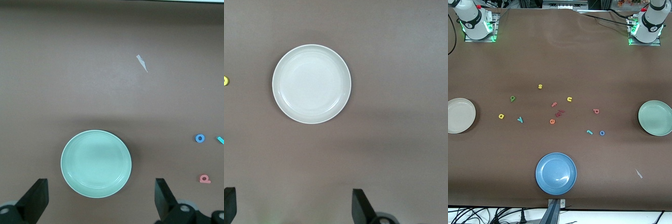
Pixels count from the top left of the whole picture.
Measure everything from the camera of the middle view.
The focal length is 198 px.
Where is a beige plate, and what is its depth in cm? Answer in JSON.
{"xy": [311, 83], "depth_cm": 51.4}
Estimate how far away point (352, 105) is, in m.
0.537
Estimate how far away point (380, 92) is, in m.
0.526
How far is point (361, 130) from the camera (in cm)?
55.8
